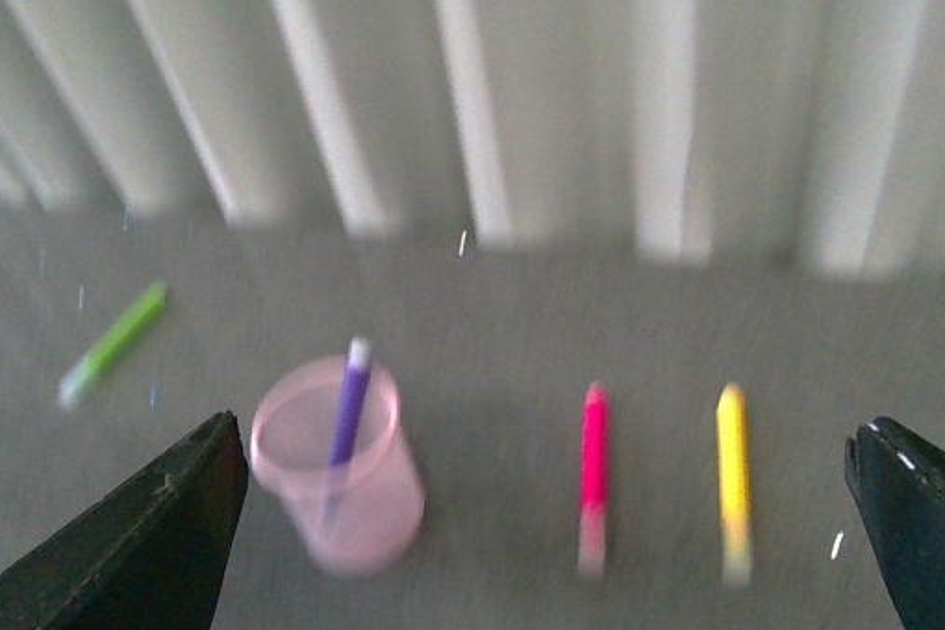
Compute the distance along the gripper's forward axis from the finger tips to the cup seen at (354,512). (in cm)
Around 22.0cm.
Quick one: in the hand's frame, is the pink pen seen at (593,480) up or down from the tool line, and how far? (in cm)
Down: 28.5cm.
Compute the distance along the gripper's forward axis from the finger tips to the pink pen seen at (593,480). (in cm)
Around 26.9cm.
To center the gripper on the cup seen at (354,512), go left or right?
Left.
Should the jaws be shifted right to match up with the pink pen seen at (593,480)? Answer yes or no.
Yes.
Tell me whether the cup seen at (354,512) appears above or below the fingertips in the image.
Below.
